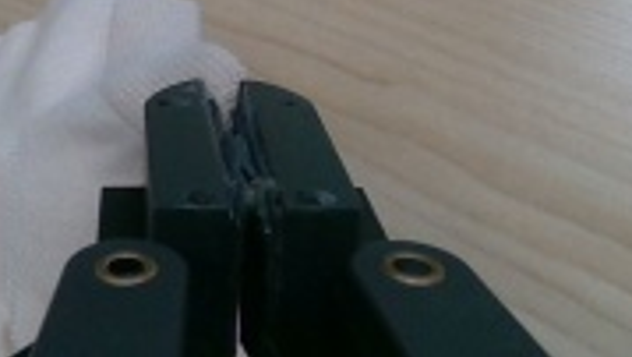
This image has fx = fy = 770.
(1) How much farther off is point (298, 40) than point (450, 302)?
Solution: 17.0 centimeters.
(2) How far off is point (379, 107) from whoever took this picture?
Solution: 22.8 centimeters.
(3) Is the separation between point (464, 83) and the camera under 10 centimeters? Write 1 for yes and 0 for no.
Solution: 0
